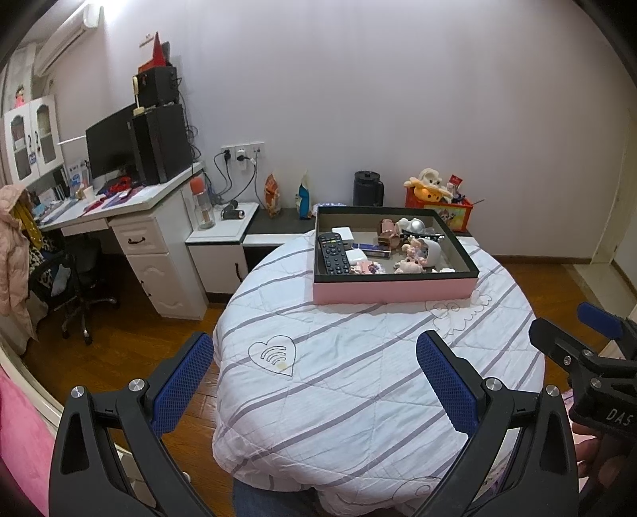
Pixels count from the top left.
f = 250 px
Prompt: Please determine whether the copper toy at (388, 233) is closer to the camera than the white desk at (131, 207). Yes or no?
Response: Yes

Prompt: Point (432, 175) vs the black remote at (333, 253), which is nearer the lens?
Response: The black remote at (333, 253)

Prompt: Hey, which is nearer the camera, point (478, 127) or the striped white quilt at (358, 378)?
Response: The striped white quilt at (358, 378)

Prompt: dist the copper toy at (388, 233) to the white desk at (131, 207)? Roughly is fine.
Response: 97cm

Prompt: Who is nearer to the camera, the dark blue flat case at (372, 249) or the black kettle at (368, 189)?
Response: The dark blue flat case

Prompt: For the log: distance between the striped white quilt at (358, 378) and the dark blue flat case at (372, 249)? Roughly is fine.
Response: 26cm

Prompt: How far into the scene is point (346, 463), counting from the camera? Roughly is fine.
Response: 19cm

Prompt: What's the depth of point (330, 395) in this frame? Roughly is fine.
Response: 26cm

